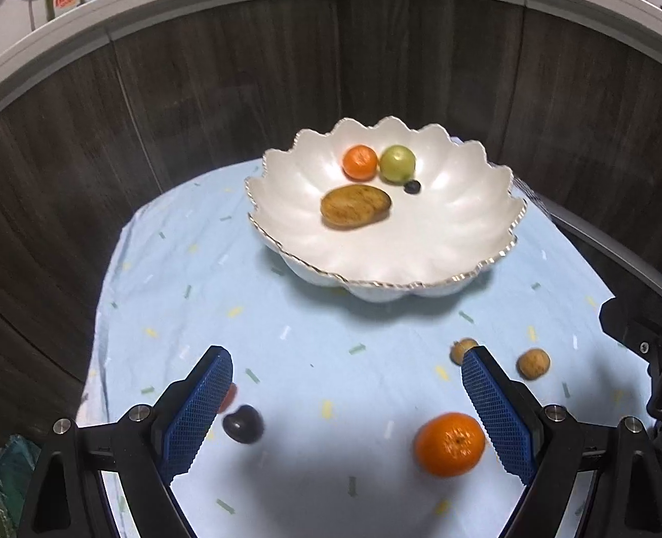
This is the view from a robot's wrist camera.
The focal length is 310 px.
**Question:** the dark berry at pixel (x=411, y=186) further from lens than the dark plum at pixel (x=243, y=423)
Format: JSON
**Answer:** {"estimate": true}

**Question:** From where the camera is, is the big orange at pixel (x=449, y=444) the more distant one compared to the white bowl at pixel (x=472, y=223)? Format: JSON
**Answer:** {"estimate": false}

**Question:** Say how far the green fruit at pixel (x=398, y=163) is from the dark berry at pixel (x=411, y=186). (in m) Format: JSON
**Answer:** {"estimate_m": 0.033}

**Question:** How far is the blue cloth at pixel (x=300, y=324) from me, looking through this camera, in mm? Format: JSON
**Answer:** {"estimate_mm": 273}

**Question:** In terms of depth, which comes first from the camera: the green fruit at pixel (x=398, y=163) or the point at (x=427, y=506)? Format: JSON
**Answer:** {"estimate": "point at (x=427, y=506)"}

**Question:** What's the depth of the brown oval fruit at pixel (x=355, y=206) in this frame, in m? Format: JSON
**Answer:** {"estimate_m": 0.316}

